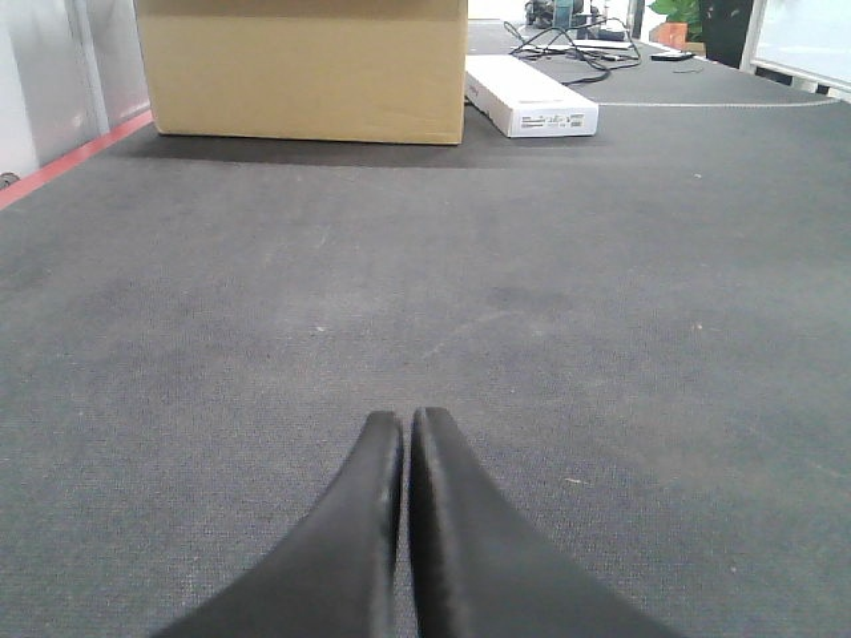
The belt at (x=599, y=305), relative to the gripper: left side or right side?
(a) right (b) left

a

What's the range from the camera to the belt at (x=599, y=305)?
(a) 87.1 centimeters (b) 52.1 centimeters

b

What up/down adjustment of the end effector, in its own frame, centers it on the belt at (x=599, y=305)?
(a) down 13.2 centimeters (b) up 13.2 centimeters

a

